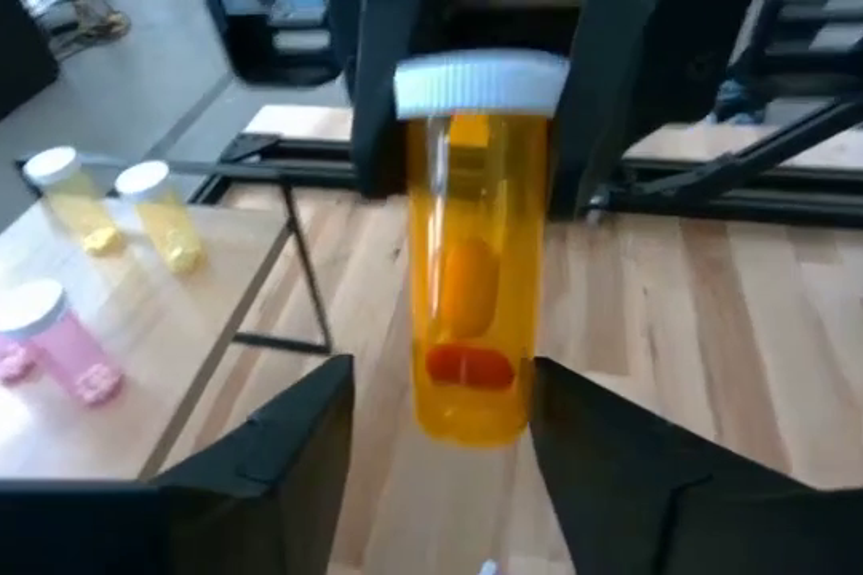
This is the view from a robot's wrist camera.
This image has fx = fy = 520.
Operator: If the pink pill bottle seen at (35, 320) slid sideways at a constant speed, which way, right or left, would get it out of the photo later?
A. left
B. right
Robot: B. right
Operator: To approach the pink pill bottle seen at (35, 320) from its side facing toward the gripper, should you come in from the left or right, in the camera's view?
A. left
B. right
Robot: B. right
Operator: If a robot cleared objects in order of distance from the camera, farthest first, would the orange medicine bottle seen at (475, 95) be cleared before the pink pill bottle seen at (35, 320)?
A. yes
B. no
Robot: B. no
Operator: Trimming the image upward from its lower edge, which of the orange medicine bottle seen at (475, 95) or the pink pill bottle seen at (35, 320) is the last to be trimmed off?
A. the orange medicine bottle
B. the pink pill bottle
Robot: A. the orange medicine bottle
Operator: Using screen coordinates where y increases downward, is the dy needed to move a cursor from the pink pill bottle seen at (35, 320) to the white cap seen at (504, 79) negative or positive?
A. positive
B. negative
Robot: B. negative
